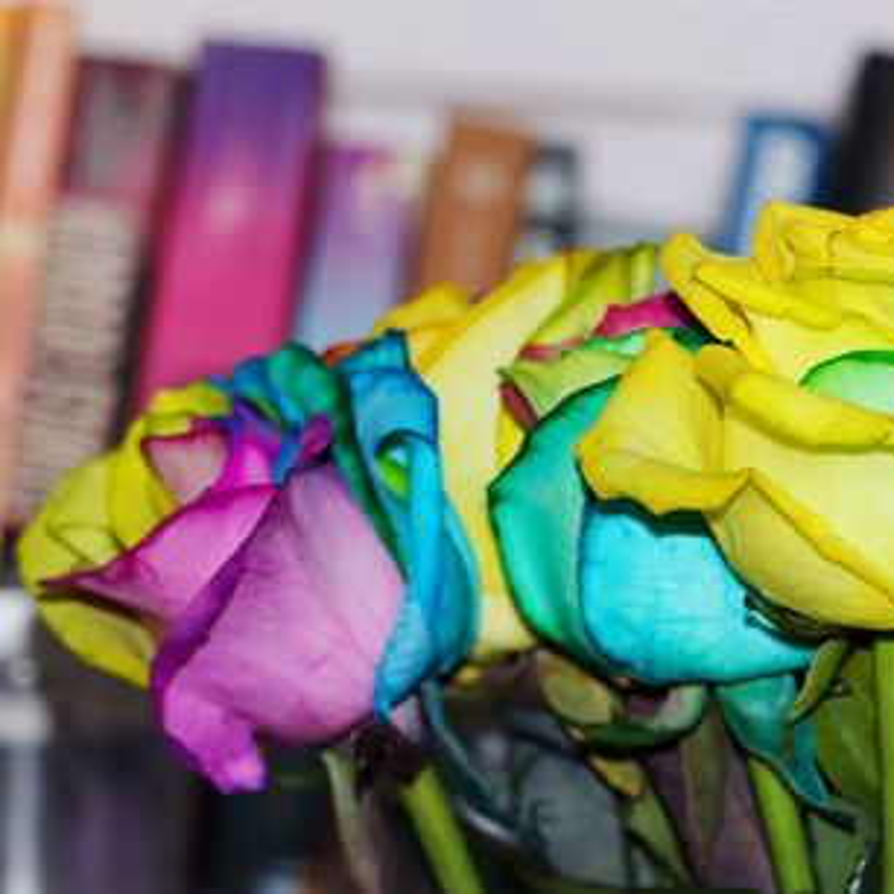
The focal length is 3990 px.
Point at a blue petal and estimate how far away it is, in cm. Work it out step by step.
Position in the image: (413, 518)
Edges: (384, 337), (436, 673)
Apparent size = √((436 - 384)² + (673 - 337)²) = 340 px
Physical size ≈ 3.9 cm
Depth = focal length · physical size / apparent size = 3990 · 3.9 / 340 = 45.8 cm
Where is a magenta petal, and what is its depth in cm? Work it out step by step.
Position in the image: (281, 635)
Edges: (203, 772), (354, 503)
Apparent size = √((354 - 203)² + (772 - 503)²) = 308 px
Physical size ≈ 3.6 cm
Depth = focal length · physical size / apparent size = 3990 · 3.6 / 308 = 46.6 cm
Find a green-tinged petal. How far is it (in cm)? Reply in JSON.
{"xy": [813, 492], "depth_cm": 42.8}
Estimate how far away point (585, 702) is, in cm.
47.7
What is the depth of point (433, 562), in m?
0.456
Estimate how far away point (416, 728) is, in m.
0.470
